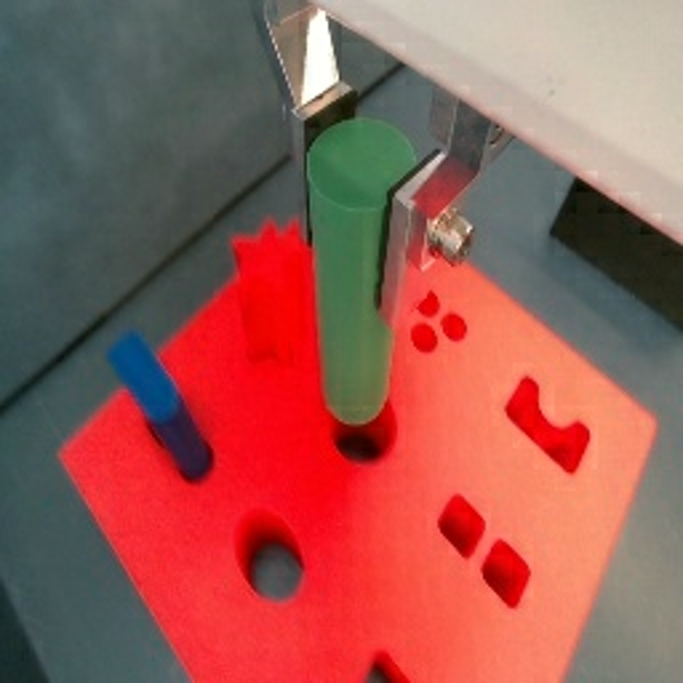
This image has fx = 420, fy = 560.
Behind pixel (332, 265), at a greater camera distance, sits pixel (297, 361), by 10.8 centimeters.
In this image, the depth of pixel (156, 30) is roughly 31.1 centimeters.
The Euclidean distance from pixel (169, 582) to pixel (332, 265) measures 13.8 centimeters.
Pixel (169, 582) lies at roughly 19.0 centimeters from the camera.
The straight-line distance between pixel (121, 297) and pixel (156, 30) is 15.3 centimeters.
